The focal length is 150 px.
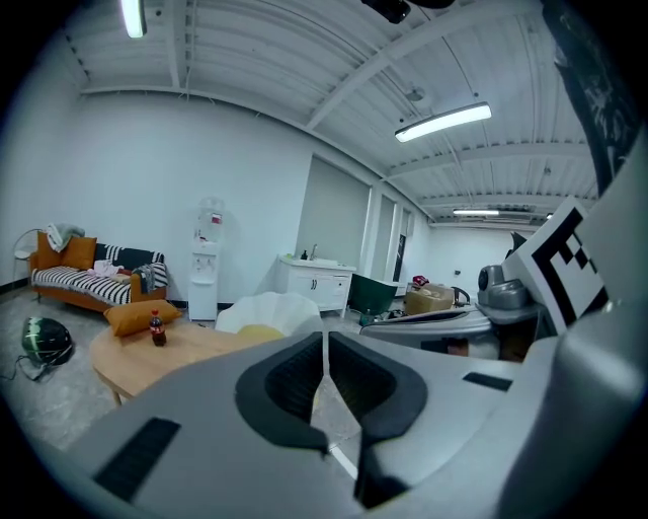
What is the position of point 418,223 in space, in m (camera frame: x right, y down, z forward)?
(2.801, -1.072, 4.030)

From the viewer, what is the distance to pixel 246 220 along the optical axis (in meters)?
1.730

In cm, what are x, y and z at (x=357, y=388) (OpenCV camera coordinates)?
(1.9, 7.2, 7.0)

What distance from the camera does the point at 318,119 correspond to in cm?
159.0

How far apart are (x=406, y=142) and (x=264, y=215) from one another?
7.880 feet

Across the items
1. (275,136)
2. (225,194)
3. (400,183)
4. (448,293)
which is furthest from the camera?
(400,183)

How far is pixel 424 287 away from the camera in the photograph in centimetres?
277.0

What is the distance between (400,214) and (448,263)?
2210 mm

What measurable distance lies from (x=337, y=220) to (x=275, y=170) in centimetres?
128.2

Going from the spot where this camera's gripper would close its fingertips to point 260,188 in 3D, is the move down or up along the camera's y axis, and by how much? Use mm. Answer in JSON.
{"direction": "up", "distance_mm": 967}

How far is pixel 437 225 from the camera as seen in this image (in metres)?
4.026

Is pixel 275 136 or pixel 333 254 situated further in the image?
pixel 333 254

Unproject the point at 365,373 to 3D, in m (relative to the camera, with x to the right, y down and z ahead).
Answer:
(0.021, 0.059, 0.067)

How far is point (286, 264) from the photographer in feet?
5.732

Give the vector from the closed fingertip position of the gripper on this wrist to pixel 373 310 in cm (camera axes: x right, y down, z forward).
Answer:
(79.2, 77.1, 223.3)

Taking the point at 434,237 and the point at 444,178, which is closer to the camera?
the point at 444,178

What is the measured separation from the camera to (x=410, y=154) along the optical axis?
2.116 metres

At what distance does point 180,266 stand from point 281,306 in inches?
50.66

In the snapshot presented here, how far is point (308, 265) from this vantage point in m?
1.733

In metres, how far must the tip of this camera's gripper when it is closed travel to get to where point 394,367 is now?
0.057

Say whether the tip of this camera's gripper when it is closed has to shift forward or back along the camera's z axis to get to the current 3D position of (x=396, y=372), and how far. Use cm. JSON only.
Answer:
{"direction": "back", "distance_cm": 5.3}

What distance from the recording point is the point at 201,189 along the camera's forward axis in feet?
4.535

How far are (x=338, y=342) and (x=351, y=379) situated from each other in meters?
0.024

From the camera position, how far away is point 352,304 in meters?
2.524

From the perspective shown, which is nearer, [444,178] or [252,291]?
[252,291]

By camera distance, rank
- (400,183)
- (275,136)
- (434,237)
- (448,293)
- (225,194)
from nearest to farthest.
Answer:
(225,194), (275,136), (448,293), (400,183), (434,237)

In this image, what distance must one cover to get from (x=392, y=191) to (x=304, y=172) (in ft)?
7.558
